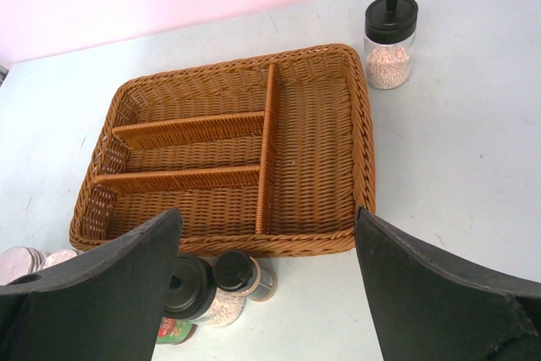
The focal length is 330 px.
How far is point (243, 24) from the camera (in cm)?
63.0
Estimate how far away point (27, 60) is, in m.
0.79
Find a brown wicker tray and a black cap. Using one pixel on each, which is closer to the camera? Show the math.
Brown wicker tray: at (234, 142), depth ≈ 49.5 cm
Black cap: at (391, 14), depth ≈ 39.1 cm
Comparison: 39.1 < 49.5
Closer: black cap
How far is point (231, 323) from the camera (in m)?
0.39
